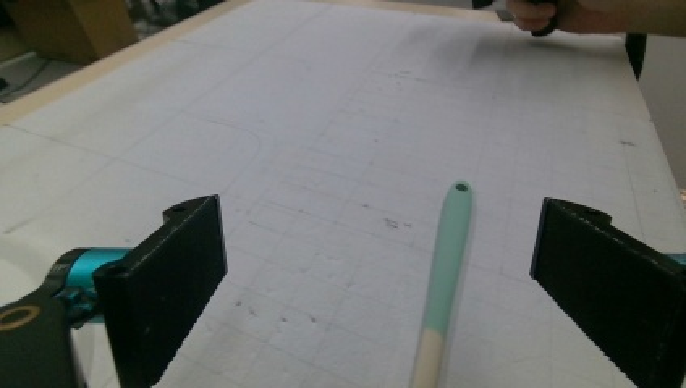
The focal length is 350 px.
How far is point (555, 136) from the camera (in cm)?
27.3
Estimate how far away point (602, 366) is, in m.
0.151
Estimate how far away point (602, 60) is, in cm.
36.9
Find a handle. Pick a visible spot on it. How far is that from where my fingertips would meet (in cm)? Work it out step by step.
Where the fingertips would meet: at (373, 217), depth ≈ 11.4 cm
Handle: at (445, 259), depth ≈ 19.1 cm
Ahead = object depth - fingertip depth = 19.1 - 11.4 = 7.7 cm
Right of the fingertips ≈ 4.6 cm
Down from the fingertips ≈ 2.8 cm
Straight-line distance = √(ahead² + right² + down²) = √(7.7² + 4.6² + 2.8²) = 9.4 cm
